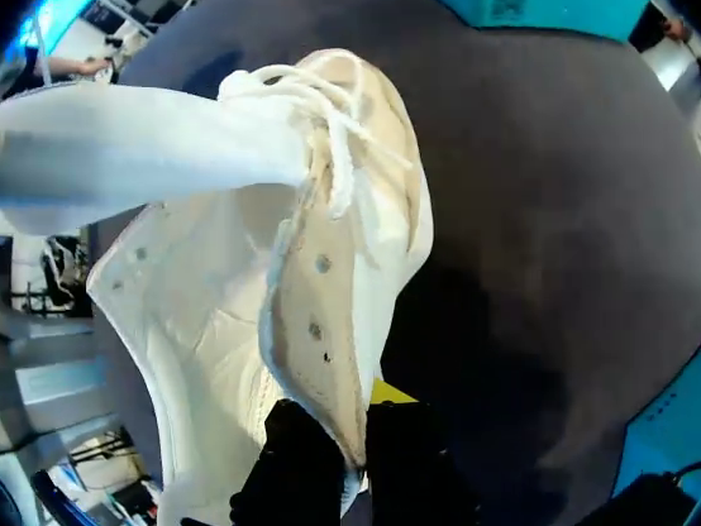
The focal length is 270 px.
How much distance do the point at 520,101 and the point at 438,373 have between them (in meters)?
0.222

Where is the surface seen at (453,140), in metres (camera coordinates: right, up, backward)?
(0.073, 0.089, -0.167)

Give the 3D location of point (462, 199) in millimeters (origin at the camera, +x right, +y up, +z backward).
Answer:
(74, 43, -164)

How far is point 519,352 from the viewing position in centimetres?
14.6

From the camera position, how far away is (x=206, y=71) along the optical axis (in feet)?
0.816

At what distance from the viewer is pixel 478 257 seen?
159mm

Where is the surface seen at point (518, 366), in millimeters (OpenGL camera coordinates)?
(114, -69, -145)

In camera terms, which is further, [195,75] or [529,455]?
[195,75]

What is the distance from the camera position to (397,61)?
18.3 cm

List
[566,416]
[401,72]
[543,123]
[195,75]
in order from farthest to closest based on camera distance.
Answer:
[195,75]
[401,72]
[543,123]
[566,416]

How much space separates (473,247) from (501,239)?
21mm

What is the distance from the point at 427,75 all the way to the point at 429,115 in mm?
46

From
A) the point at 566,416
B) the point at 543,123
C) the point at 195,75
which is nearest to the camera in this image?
the point at 566,416

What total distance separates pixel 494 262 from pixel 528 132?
0.110 m

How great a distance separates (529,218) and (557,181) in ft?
0.138

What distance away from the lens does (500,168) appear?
0.158 metres

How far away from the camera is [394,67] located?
183mm

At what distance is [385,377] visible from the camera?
168 millimetres

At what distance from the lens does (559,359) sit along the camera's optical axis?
136mm

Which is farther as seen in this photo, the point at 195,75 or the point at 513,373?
the point at 195,75

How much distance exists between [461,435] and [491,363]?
0.059m

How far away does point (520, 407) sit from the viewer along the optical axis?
140 mm

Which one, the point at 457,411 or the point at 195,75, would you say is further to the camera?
the point at 195,75
